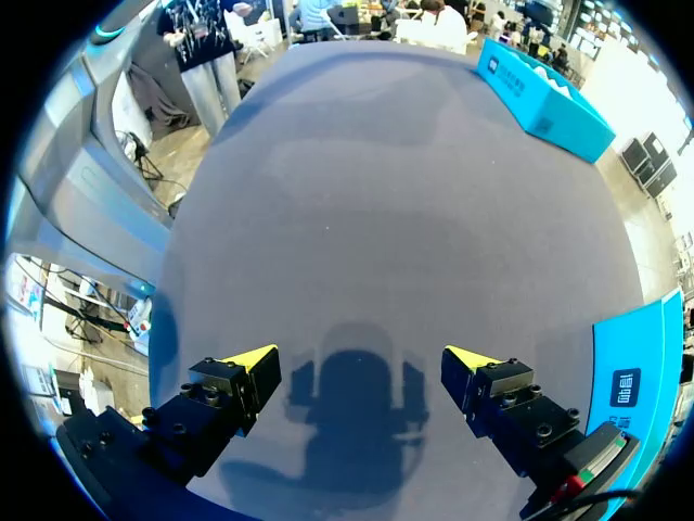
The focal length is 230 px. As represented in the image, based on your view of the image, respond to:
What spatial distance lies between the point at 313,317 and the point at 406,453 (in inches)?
6.73

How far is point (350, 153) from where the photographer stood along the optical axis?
0.292m

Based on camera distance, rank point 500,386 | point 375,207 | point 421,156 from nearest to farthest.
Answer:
point 500,386, point 375,207, point 421,156

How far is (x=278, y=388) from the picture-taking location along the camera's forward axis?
19.2 cm

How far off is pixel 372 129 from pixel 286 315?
29.6 cm

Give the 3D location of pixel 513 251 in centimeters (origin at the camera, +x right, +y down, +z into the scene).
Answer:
(19.1, -2.0, 24.3)

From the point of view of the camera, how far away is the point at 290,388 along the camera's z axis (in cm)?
19.3

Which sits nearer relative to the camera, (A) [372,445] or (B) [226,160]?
(A) [372,445]

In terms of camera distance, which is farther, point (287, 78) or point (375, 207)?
point (287, 78)

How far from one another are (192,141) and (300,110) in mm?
2088

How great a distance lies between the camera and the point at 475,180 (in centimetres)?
27.9

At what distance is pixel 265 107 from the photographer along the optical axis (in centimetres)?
35.0

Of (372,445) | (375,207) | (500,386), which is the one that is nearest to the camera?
(500,386)

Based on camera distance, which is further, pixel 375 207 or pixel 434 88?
pixel 434 88

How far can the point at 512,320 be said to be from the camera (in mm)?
214

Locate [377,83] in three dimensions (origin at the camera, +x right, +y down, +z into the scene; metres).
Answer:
(0.034, -0.401, 0.379)

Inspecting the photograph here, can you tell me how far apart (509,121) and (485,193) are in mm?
284

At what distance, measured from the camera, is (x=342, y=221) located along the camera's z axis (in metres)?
0.254

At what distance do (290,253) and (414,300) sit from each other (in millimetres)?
141

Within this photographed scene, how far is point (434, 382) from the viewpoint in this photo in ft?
0.640

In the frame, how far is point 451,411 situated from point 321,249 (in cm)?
22.0

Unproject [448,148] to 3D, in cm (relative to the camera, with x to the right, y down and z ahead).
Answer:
(13.3, -18.4, 30.2)

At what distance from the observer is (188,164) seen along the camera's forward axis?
1360 millimetres
